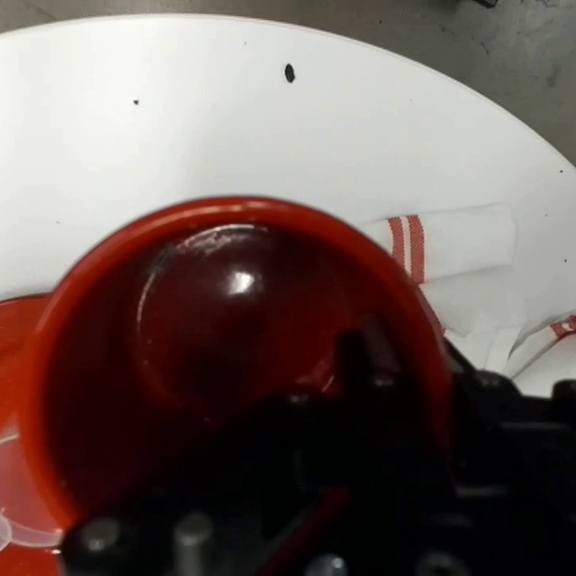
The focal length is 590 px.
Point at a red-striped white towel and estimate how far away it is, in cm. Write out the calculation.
Pixel: (445, 242)
Edges: (435, 211), (445, 276)
Apparent span = √((445 − 435)² + (276 − 211)²) = 66 px
Actual span ≈ 4.8 cm
Distance = focal length × actual span / apparent span = 590 × 4.8 / 66 = 42.9 cm
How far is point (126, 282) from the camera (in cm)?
17.0
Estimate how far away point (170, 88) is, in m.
0.38
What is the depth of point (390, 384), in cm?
12.6
